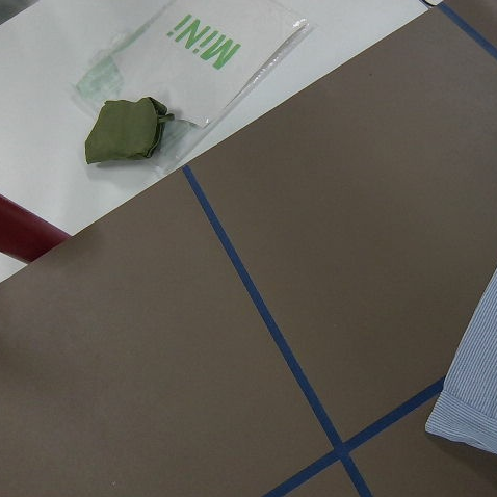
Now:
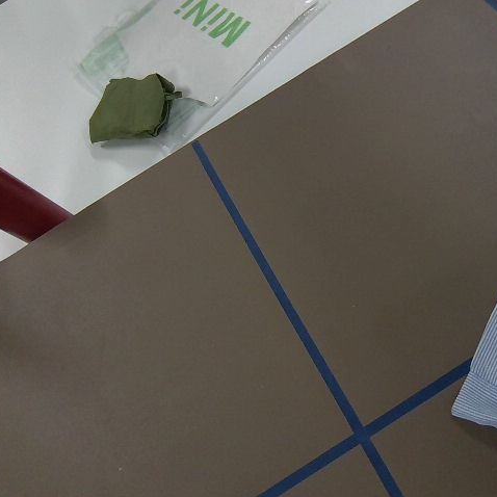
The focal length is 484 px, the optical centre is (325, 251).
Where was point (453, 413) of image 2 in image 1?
[427, 429]
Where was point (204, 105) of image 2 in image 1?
[196, 127]
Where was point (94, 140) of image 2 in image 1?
[89, 161]
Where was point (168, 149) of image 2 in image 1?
[162, 170]
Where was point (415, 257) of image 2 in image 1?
[393, 279]
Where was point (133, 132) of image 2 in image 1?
[127, 154]
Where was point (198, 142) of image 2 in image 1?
[188, 167]
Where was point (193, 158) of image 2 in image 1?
[184, 182]
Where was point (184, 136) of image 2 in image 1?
[177, 157]
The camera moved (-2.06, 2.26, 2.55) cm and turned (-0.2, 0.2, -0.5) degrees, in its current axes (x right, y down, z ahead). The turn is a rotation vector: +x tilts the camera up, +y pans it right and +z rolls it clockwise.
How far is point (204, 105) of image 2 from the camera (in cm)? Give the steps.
Match in image 1: (196, 127)
Lens distortion: small
Corrected for the turn = (196, 127) rotated by (0.2, -0.2, 0.5) degrees = (195, 124)
Shift in y = 124 - 105 = 19 px
Pixels from centre = 124 - 251 = -127 px
Depth = (focal length * move down - pixels from centre * move ahead) / shift = (484 * 2.26 - (-127) * 2.55) / 19 = (1093.84 - (-323.85)) / 19 = 1417.69 / 19 = 74.6 cm
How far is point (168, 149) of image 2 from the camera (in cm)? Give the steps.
Match in image 1: (162, 170)
Lens distortion: small
Corrected for the turn = (162, 170) rotated by (0.2, -0.2, 0.5) degrees = (161, 167)
Shift in y = 167 - 149 = 18 px
Pixels from centre = 167 - 251 = -84 px
Depth = (focal length * move down - pixels from centre * move ahead) / shift = (484 * 2.26 - (-84) * 2.55) / 18 = (1093.84 - (-214.2)) / 18 = 1308.04 / 18 = 72.7 cm
